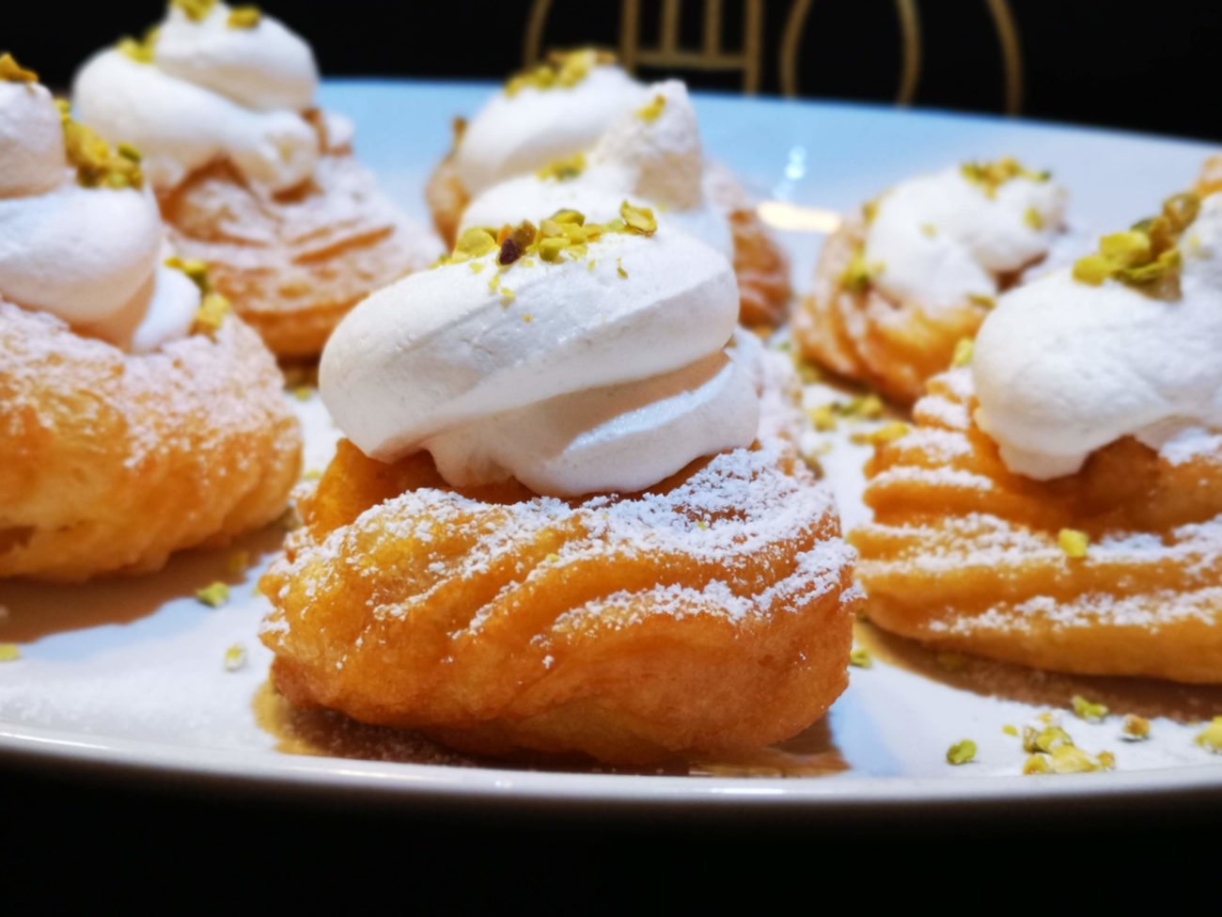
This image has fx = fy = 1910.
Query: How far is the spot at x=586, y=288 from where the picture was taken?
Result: 224 millimeters
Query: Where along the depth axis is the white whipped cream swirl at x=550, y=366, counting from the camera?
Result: 222 millimeters
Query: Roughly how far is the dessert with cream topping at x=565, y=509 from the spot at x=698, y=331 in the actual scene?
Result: 28 millimeters
